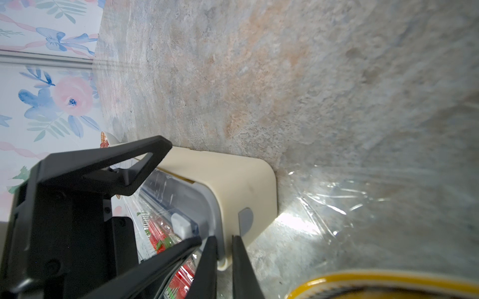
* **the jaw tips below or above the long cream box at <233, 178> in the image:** Below.
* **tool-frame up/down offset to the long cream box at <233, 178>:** Up 2.5 centimetres.
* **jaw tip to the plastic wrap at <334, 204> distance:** 6.8 centimetres.
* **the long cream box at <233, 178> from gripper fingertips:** 3.6 centimetres.
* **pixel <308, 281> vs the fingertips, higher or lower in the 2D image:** Lower.
